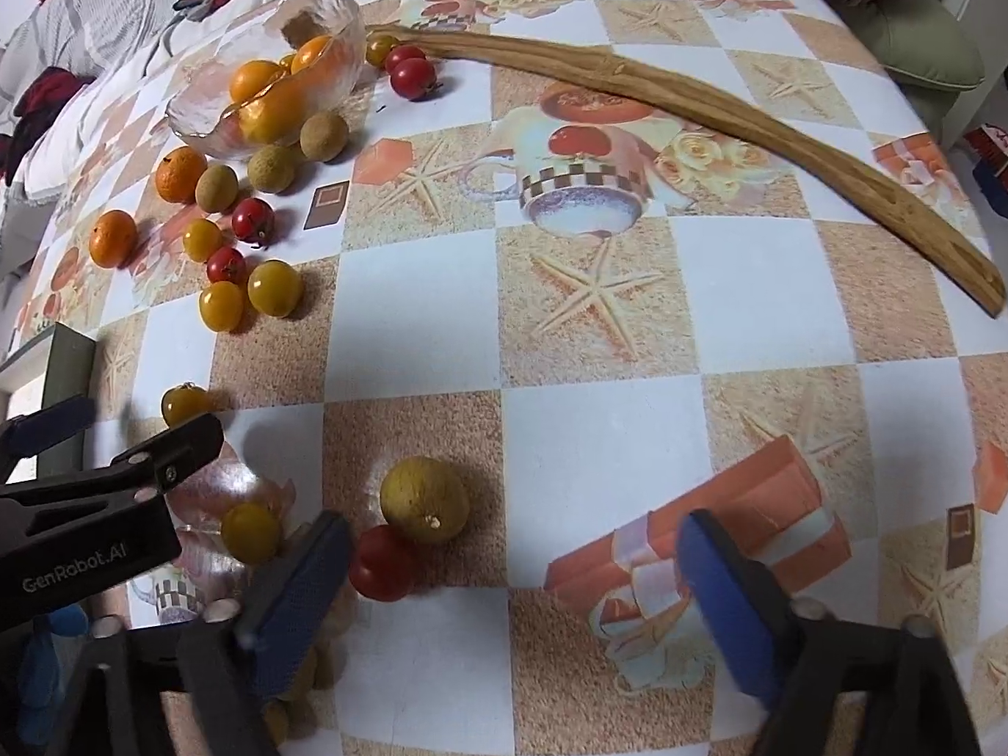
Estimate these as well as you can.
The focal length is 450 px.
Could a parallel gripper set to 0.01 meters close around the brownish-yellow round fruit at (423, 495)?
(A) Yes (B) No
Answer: B
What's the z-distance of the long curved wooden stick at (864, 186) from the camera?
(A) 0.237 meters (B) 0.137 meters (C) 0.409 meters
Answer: B
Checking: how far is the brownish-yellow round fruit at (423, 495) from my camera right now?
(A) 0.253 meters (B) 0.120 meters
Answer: B
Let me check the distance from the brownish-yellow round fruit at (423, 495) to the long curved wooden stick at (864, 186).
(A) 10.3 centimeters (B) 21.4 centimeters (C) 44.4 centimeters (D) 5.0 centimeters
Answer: B
